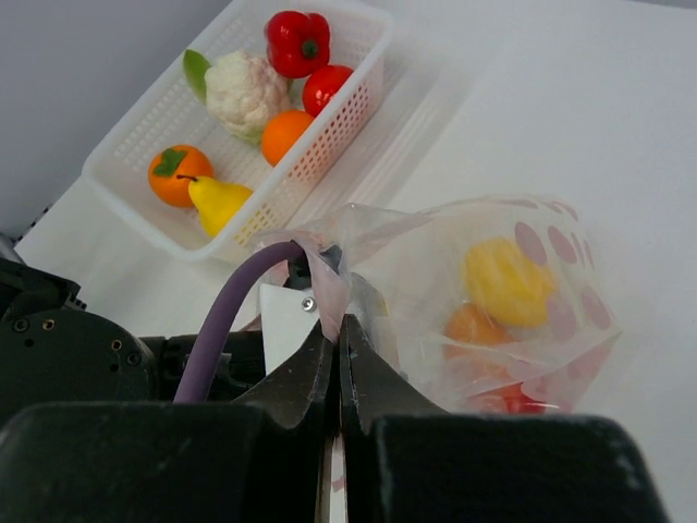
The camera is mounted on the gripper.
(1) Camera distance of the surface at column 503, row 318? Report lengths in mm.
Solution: 340
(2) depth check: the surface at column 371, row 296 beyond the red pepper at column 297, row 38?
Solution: No
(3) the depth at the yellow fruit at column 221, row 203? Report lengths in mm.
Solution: 460
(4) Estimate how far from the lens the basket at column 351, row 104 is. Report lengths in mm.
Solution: 462
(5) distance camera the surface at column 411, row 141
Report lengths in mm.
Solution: 505
